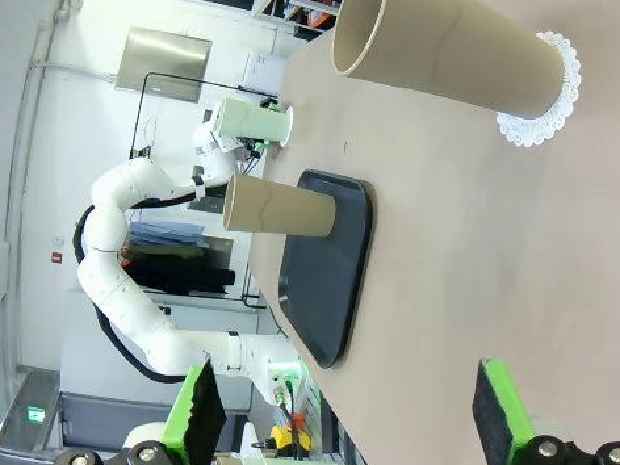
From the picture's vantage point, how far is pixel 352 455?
846 mm

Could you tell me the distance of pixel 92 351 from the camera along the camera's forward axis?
13.874ft

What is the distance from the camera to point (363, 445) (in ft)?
1.733

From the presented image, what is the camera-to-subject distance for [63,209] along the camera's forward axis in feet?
13.093

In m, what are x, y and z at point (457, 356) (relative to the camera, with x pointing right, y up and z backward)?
(0.128, -0.108, -0.391)

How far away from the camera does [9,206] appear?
3.555 metres

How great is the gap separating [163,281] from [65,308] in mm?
1017

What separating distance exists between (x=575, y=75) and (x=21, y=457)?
4.298m

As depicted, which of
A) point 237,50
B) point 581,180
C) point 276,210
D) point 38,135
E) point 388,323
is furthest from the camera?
point 237,50

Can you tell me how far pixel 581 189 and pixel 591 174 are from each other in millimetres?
13

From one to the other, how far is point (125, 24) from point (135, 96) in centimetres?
70.7

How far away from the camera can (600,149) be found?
268 mm

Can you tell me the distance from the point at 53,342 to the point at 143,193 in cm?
377.9

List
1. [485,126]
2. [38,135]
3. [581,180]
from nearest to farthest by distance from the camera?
[581,180]
[485,126]
[38,135]

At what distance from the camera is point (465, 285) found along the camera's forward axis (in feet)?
1.302

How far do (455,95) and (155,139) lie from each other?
4209 mm

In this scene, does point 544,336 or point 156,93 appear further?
point 156,93

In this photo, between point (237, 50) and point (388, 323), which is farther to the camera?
point (237, 50)

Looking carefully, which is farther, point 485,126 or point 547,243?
point 485,126

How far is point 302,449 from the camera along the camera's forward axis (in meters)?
1.059

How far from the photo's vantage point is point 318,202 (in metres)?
0.702

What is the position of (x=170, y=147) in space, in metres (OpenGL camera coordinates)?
(-1.292, 0.777, -4.218)

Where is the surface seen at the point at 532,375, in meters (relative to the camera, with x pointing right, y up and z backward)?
(0.157, -0.101, -0.302)
